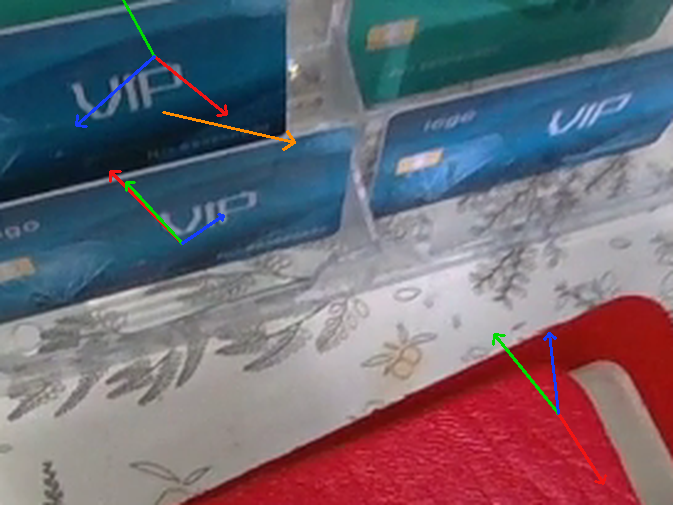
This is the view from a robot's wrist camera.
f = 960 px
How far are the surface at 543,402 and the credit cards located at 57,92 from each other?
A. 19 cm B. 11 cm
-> B. 11 cm
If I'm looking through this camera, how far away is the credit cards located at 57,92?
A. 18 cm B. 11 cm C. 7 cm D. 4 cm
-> A. 18 cm
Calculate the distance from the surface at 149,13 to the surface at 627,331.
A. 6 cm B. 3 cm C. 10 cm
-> C. 10 cm
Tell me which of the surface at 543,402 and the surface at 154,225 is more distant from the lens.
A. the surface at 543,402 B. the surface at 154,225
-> B. the surface at 154,225
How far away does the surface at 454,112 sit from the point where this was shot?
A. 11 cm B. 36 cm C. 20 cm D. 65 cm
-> C. 20 cm
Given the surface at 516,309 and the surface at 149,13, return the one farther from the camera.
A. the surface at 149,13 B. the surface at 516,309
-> B. the surface at 516,309
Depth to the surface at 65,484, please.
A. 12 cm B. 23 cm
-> B. 23 cm
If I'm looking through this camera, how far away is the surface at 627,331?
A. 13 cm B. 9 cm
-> A. 13 cm
